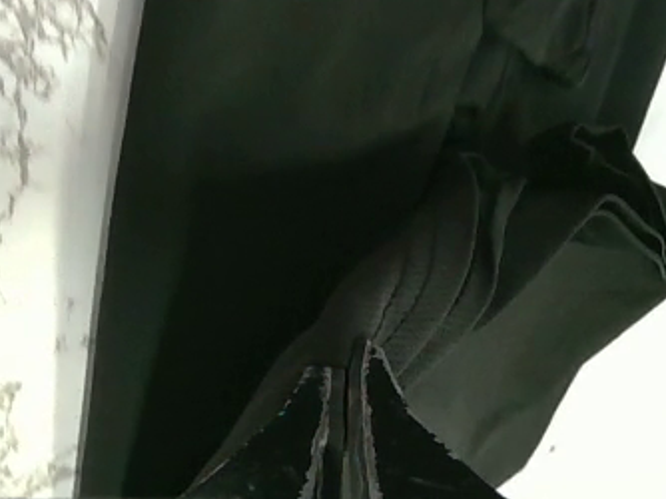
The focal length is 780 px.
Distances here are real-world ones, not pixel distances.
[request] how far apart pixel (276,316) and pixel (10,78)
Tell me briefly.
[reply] Pixel (276,316) and pixel (10,78) sit about 8.8 centimetres from each other.
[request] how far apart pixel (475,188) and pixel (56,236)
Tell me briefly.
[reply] Pixel (475,188) and pixel (56,236) sit about 11.3 centimetres from each other.
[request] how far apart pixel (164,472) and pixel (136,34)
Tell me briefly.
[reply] Pixel (164,472) and pixel (136,34) sit about 11.1 centimetres from each other.
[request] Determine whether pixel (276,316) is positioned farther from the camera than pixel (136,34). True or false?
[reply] true
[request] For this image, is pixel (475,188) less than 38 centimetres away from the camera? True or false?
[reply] true
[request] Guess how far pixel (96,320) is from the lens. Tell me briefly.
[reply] By my estimate, pixel (96,320) is 17.4 centimetres from the camera.
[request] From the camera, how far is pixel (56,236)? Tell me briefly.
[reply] The distance from the camera to pixel (56,236) is 16.0 centimetres.
